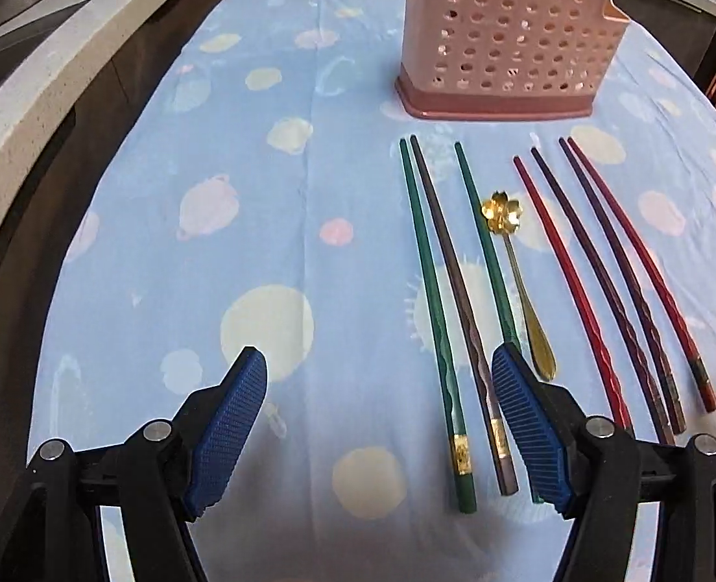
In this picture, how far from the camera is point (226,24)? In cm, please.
37 centimeters or so.
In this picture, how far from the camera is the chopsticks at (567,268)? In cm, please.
22 centimeters or so.
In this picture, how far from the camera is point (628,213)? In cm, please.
25 centimeters or so.
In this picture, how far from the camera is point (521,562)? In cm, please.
15 centimeters or so.
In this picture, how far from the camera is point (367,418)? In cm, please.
19 centimeters or so.
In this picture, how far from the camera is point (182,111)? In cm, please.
29 centimeters or so.
